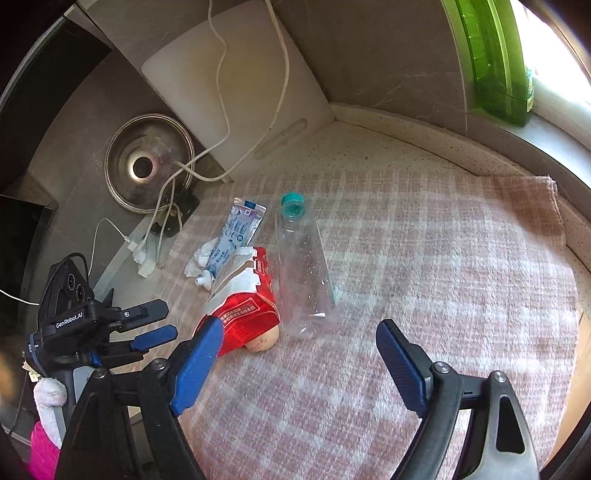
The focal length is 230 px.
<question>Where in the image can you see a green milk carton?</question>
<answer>Not in frame.</answer>
<question>what depth is pixel (448, 89) at</question>
<answer>7.2 inches.</answer>
<question>Find the metal lid. Give the pixel, then the depth in inches.</question>
<answer>(148, 163), 19.3 inches</answer>
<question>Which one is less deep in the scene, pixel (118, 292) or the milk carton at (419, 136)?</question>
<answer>Not in frame.</answer>
<question>If you stretched a string from pixel (130, 181) straight to pixel (138, 344), how long would it be?</question>
<answer>21.0 inches.</answer>
<question>Find a white board and give the pixel.</question>
<answer>(240, 74)</answer>
